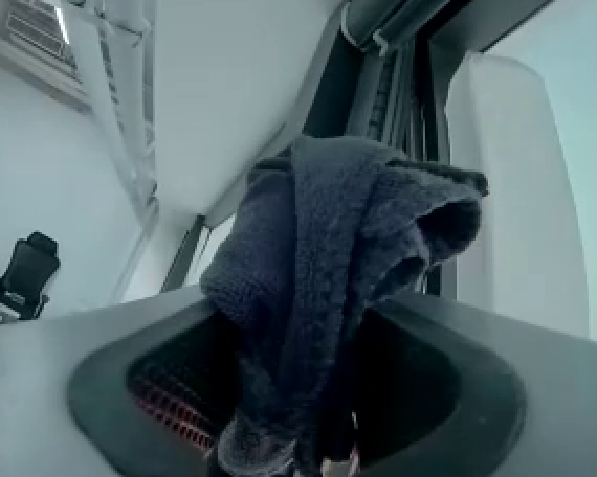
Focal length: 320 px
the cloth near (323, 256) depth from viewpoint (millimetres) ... 88
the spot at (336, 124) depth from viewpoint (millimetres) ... 226
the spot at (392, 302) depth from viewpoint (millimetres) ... 93
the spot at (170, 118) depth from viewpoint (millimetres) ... 771
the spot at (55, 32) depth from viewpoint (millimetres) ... 2351
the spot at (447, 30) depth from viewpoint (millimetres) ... 210
